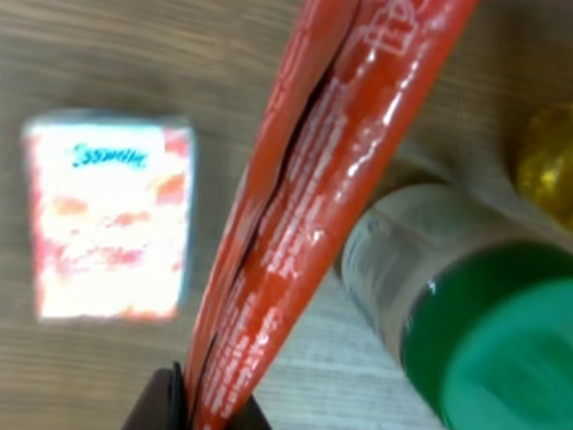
Question: Not the pixel distance, the real one: how far is pixel (521, 304) from pixel (553, 104) in inches? Answer in a sentence.
Answer: The direct distance between pixel (521, 304) and pixel (553, 104) works out to 4.3 inches.

Question: pixel (211, 240) vs pixel (503, 418), which is further away
Answer in a sentence.
Answer: Between pixel (211, 240) and pixel (503, 418), the one lying at greater depth is pixel (211, 240).

Question: Can you tell me whether pixel (501, 96) or pixel (82, 163) is closer to the camera? Answer in a sentence.
Answer: Between pixel (501, 96) and pixel (82, 163), the one more in the foreground is pixel (82, 163).

Question: Range to pixel (553, 104) in inches? Answer in a sentence.
Answer: Seen from the camera, pixel (553, 104) lies at a depth of 9.1 inches.

Question: I'd like to know the distance between pixel (82, 163) and pixel (503, 418). Report lengths in inches. Answer in a sentence.
Answer: The 3D distance between pixel (82, 163) and pixel (503, 418) comes to 6.1 inches.

